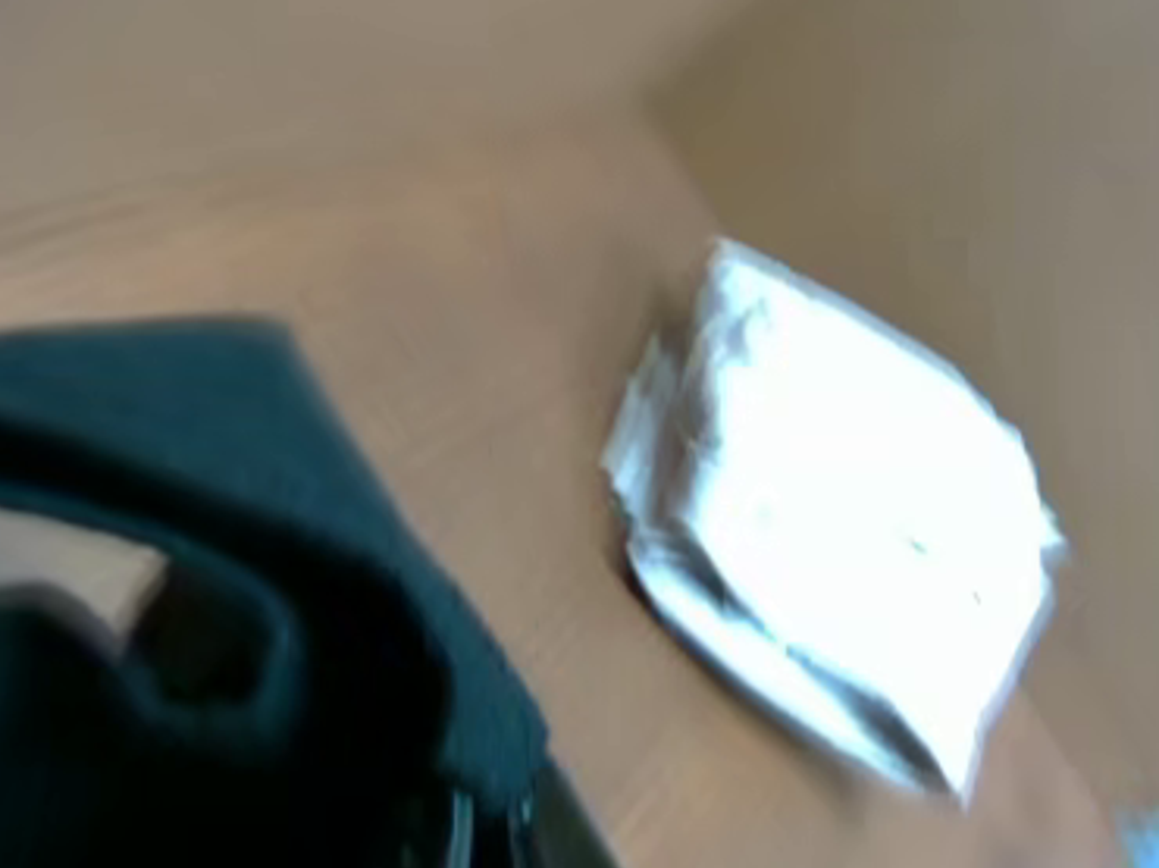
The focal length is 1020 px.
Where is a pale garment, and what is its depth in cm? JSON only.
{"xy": [834, 506], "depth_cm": 60.0}
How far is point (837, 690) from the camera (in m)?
0.584
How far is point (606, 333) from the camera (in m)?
0.693
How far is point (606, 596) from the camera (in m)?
0.569
